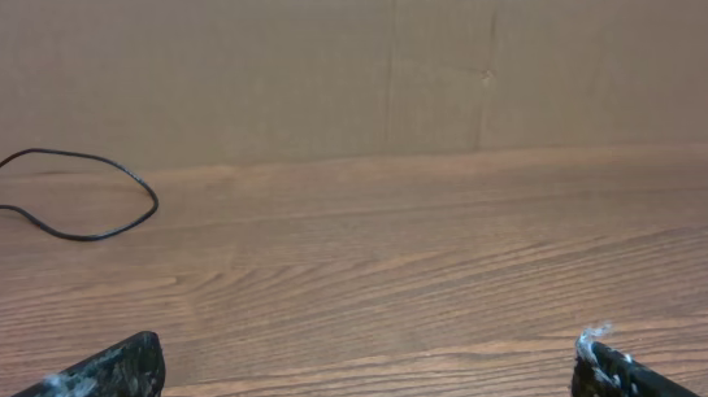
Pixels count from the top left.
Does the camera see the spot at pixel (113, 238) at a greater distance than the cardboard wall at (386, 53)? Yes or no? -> No.
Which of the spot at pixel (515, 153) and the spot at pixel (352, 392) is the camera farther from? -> It's the spot at pixel (515, 153).
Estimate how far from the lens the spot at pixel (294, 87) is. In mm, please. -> Looks like 581 mm.
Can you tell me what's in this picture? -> Two dark gripper fingertips with whitish patches reach in at the bottom over a brown wood-grain surface, with a loop of thin black cable on the left and a plain tan panel behind.
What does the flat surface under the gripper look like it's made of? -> Wood, or something wood-grained
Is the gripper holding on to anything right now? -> No, nothing
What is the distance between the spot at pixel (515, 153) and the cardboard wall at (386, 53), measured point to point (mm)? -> About 252 mm.
